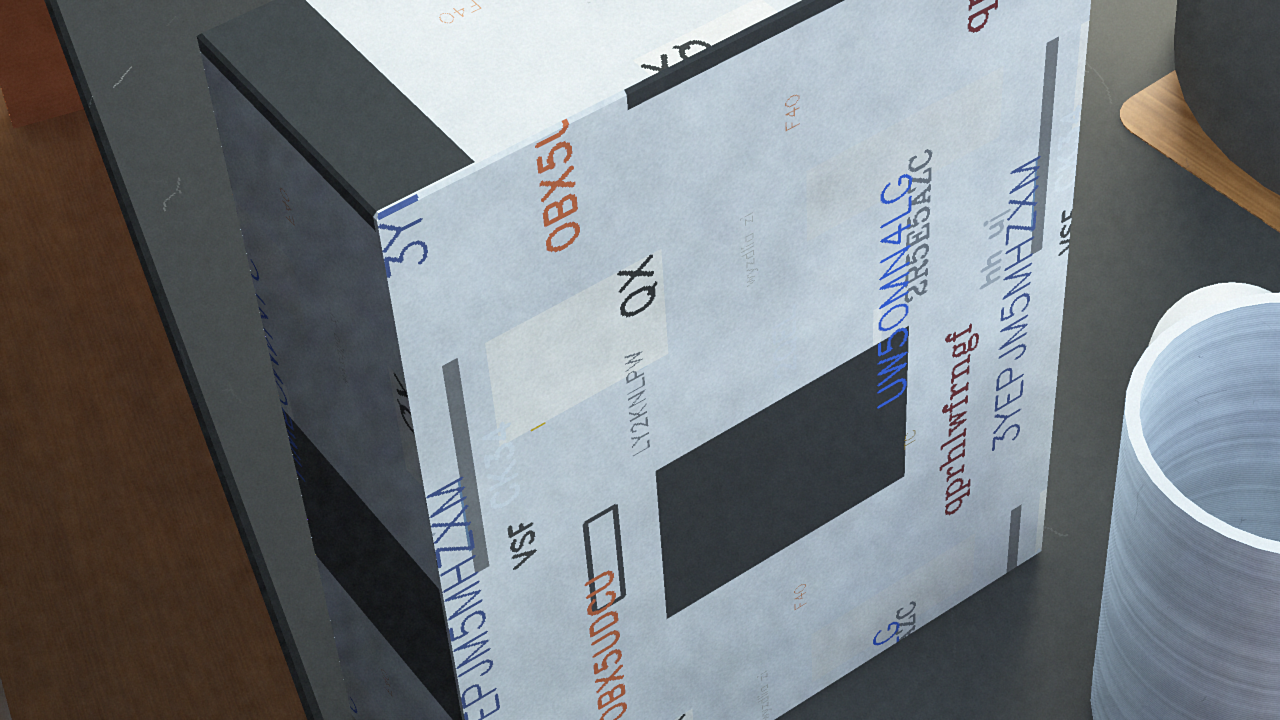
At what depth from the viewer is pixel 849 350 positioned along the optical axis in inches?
21.28

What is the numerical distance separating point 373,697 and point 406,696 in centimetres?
2.9

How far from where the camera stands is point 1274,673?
0.538m

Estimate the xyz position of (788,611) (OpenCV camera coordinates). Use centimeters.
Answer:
(3.4, 5.8, 58.8)

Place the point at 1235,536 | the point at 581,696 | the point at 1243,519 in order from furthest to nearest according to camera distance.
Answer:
1. the point at 1243,519
2. the point at 581,696
3. the point at 1235,536

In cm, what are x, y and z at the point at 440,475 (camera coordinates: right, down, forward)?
(-3.8, 2.2, 48.3)

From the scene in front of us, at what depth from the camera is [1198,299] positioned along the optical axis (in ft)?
2.128

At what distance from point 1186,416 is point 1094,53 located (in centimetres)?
22.7

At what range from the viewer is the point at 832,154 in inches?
19.59

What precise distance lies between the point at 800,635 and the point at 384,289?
18.8cm

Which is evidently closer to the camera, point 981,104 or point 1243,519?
point 981,104

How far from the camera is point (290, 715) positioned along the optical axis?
1.493 meters

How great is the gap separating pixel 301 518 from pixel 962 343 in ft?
0.637

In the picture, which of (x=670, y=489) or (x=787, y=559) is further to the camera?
(x=787, y=559)

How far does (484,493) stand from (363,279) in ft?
0.196

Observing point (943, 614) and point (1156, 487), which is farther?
point (943, 614)

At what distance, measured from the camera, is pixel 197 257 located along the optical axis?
0.738 metres

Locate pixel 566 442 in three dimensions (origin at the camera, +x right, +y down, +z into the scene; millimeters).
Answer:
(-14, 16, 500)

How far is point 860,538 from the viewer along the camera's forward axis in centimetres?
58.8

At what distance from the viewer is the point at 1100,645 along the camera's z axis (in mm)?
592

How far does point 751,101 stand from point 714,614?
14.2cm

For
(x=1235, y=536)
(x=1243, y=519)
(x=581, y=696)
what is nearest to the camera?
(x=1235, y=536)

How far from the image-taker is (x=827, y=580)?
1.937 ft
